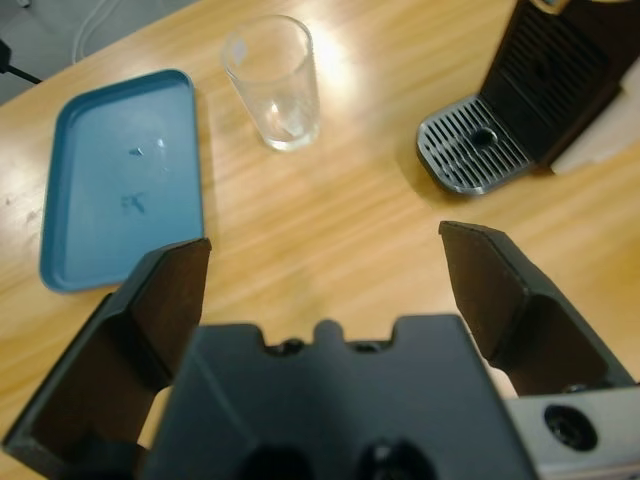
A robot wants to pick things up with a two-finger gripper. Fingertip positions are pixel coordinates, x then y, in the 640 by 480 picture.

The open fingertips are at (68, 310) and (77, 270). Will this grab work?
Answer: Yes

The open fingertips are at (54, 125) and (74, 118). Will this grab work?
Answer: No

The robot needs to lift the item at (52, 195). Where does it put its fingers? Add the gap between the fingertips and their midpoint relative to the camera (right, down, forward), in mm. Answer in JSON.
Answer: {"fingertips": [[101, 301], [103, 267]], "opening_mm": 33, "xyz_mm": [-213, 24, 281]}

